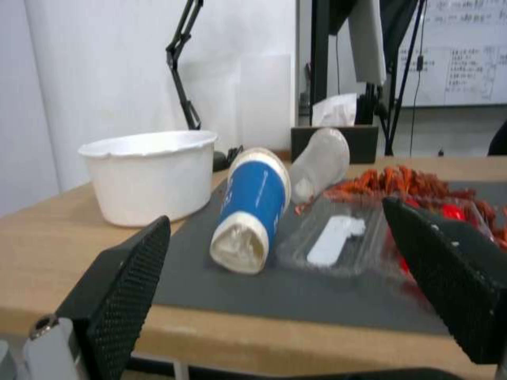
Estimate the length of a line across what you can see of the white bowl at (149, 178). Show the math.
True span ≈ 19.0 cm
Edge pixels: (93, 186), (212, 170)
Apparent span = √((212 − 93)² + (186 − 170)²) = 120 px
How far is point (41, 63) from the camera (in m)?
0.935
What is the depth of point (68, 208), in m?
0.501
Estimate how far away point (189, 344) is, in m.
0.220
